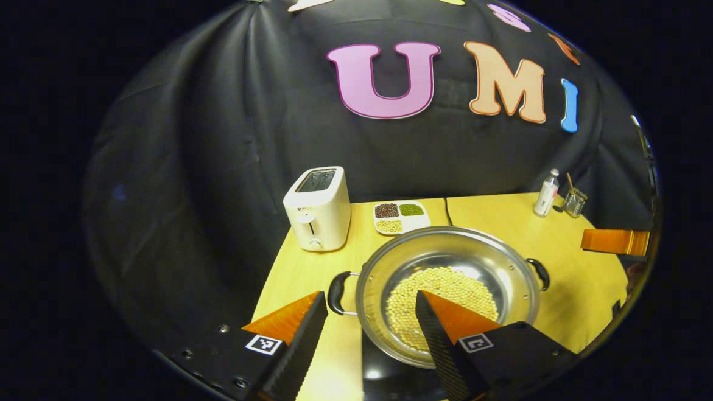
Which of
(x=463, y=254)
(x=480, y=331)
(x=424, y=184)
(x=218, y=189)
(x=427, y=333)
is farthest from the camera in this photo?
(x=424, y=184)

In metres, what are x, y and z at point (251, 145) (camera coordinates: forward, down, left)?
(0.541, -0.203, 0.341)

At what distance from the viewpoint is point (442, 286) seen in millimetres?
269

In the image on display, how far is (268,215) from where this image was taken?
0.654m

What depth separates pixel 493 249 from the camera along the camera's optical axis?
0.855ft

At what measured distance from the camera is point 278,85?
17.77 inches

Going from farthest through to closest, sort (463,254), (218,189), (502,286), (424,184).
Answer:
(424,184) > (218,189) > (463,254) > (502,286)

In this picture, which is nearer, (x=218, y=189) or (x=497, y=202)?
(x=218, y=189)

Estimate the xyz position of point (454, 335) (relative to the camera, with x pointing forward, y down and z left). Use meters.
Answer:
(0.062, 0.073, -0.046)

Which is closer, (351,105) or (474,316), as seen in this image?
(474,316)

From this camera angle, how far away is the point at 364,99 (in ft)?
1.527

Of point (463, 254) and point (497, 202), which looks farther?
point (497, 202)

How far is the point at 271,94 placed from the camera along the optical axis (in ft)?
1.533

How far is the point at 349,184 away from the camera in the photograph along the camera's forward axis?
0.646 m

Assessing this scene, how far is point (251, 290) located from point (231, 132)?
59.3 centimetres

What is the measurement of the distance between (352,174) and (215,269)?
21.48 inches

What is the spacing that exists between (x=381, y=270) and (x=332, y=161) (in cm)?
42.8

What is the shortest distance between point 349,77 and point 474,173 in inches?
20.26

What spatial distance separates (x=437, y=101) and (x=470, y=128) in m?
0.137

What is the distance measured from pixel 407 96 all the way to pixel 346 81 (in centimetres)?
17.2

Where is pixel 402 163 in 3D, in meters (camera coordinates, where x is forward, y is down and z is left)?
(0.578, -0.129, -0.141)

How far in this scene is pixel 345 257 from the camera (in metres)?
0.426

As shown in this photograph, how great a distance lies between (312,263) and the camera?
0.418 m
